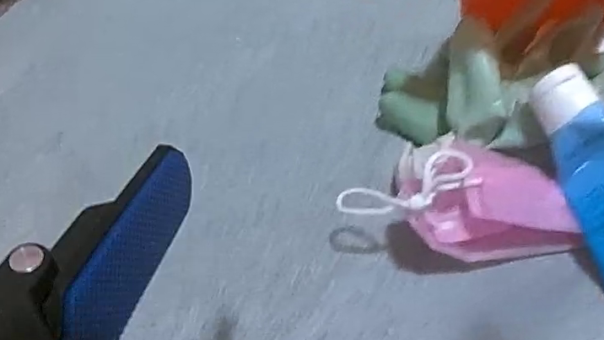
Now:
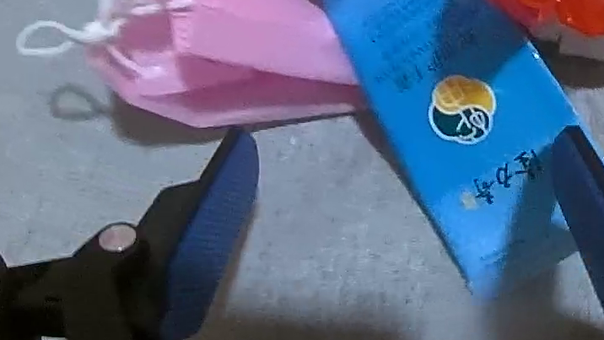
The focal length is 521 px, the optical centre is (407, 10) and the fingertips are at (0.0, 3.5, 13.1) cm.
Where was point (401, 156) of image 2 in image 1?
out of view
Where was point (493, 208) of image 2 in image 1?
out of view
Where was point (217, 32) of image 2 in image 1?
[495, 201]
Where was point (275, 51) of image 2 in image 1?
[529, 213]
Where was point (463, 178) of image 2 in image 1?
out of view
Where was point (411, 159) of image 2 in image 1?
out of view
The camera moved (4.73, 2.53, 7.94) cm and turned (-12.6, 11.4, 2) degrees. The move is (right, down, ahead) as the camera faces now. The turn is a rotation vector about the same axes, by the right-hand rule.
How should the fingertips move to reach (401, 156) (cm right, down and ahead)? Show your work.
In image 1: out of view, so can't triangulate
Estimated depth ≈ 13.5 cm
Right of the camera = (x - centre x) * depth / focal length = (401 - 407) * 13.5 / 521 = -0.2 cm
Down from the camera = (y - centre y) * depth / focal length = (156 - 10) * 13.5 / 521 = 3.8 cm
From the fingertips = (right, down, depth) - fingertips = (-0.2, 3.8, 13.5) - (0.0, 3.5, 13.1) = (-0.2, 0.3, 0.4) cm
If I closed now, would that point be between the fingertips? yes
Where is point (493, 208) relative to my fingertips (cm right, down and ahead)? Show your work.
In image 1: out of view, so can't triangulate
Estimated depth ≈ 12.4 cm
Right of the camera ≈ 2.2 cm
Down from the camera ≈ 5.0 cm
From the fingertips = (right, down, depth) - fingertips = (2.2, 5.0, 12.4) - (0.0, 3.5, 13.1) = (2.2, 1.5, -0.7) cm
If I closed now, would that point be between the fingertips? maybe
